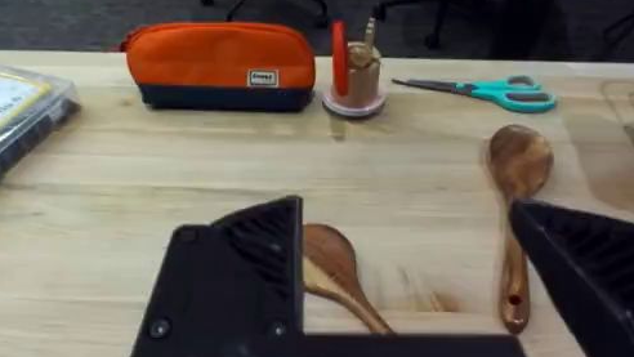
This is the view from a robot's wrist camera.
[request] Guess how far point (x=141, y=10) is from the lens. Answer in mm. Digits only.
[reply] 2700
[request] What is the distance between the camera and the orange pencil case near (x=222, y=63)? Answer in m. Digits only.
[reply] 0.569
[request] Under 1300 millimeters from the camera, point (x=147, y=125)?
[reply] yes
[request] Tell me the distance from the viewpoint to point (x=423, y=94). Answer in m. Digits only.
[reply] 0.634
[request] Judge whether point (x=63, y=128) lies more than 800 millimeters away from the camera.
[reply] no
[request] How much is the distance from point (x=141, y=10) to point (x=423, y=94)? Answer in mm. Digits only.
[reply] 2531
